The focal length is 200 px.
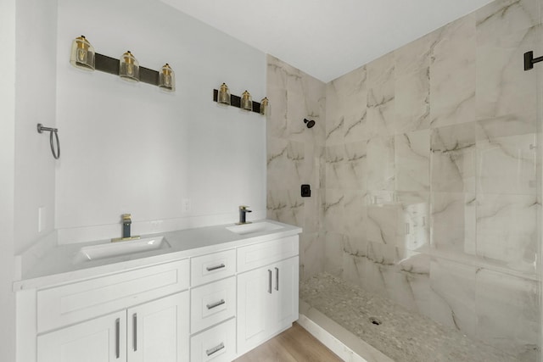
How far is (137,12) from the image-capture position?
1508 mm

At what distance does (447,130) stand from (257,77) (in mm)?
1832

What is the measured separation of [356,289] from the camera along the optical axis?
94.2 inches

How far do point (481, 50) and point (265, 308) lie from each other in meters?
2.61

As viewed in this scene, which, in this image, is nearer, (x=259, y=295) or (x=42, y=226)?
(x=42, y=226)

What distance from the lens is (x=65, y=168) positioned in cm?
126

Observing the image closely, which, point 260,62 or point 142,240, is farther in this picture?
point 260,62

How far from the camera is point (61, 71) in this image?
1247 millimetres

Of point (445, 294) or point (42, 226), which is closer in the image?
point (42, 226)

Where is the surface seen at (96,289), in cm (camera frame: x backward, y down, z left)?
(-95, 50, 81)

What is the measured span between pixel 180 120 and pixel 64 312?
133cm

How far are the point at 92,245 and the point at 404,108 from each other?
277 centimetres

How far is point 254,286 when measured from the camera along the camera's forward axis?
152 cm

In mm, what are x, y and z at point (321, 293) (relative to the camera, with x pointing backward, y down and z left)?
(-2305, 1277, -562)

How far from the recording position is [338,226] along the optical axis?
2643 mm

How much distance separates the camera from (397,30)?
6.07ft

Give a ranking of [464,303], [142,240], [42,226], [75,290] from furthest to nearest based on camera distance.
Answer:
[464,303], [142,240], [42,226], [75,290]

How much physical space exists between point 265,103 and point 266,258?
150cm

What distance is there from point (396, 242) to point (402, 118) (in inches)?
49.6

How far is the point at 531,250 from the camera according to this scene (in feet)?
4.55

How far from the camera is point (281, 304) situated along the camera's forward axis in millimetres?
1686

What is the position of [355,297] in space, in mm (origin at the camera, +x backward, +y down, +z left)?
(-2244, 1281, -930)

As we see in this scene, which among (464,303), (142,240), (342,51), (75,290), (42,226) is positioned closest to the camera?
(75,290)
